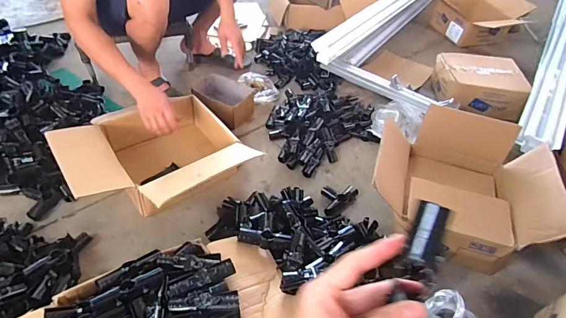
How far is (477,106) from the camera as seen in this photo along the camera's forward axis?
1500 mm

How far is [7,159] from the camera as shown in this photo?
104.5 cm

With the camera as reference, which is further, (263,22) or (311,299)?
(263,22)

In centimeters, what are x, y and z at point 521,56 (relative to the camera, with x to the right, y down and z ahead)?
(140.0, -60.1, 213.5)

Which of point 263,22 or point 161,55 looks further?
point 263,22

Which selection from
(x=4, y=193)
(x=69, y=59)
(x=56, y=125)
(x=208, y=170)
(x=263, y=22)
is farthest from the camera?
(x=263, y=22)

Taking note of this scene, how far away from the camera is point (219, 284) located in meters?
0.733

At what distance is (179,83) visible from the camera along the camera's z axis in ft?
5.234

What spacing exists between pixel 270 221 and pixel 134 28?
0.739m

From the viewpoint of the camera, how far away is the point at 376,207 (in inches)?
44.15

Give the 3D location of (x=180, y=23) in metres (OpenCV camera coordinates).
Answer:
(-0.410, -0.544, 1.456)

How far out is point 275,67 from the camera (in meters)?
1.636

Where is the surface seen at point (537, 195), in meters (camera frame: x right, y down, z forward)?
(0.666, 0.095, 0.951)

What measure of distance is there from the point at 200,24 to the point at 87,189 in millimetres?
942

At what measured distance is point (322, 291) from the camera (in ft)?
0.972

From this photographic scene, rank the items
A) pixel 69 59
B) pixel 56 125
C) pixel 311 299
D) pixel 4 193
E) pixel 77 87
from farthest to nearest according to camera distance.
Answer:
pixel 69 59, pixel 77 87, pixel 56 125, pixel 4 193, pixel 311 299

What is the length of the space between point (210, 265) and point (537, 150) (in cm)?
94.4

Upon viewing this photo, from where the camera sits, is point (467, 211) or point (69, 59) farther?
point (69, 59)

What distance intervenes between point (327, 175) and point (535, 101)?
2.819 feet

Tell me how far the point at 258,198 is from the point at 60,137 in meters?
0.550

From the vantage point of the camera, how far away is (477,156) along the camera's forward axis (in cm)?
113.8

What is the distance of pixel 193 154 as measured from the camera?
3.981 ft

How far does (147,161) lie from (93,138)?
0.177 m
